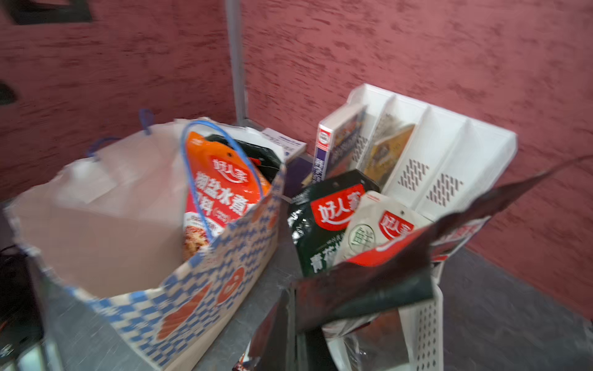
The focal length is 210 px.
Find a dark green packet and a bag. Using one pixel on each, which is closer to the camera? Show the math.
Dark green packet: pixel (322, 207), depth ≈ 33.4 cm
Bag: pixel (99, 222), depth ≈ 29.3 cm
Compare the depths: 29.3 < 33.4
Closer to the camera: bag
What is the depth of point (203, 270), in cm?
20.2
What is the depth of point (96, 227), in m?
0.29
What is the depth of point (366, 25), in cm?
49.1
